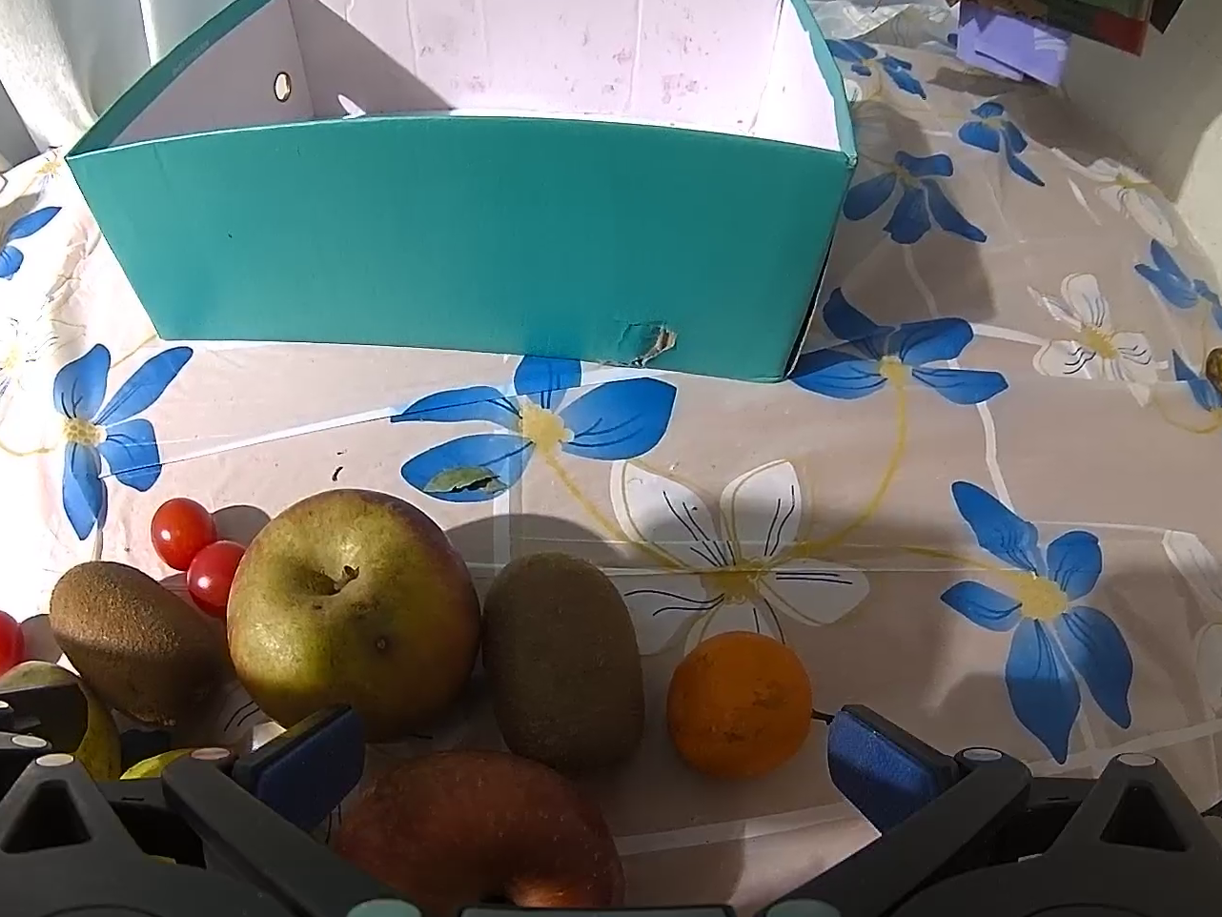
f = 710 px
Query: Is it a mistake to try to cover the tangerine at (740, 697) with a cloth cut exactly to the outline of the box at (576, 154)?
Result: No
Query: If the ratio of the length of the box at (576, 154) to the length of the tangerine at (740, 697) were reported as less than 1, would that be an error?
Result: Yes
